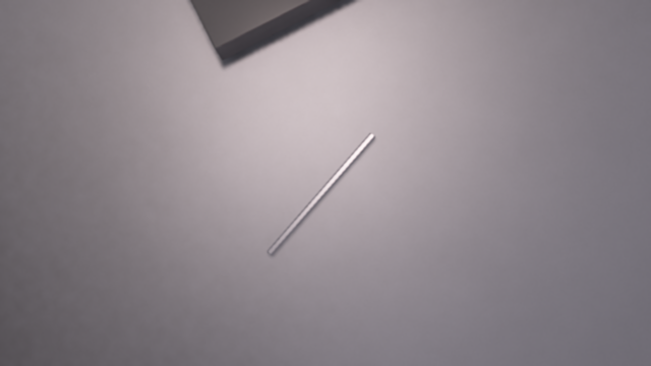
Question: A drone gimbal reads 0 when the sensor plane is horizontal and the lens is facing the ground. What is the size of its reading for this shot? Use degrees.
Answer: 9

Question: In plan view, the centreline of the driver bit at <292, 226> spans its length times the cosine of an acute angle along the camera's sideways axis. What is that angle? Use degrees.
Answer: 49

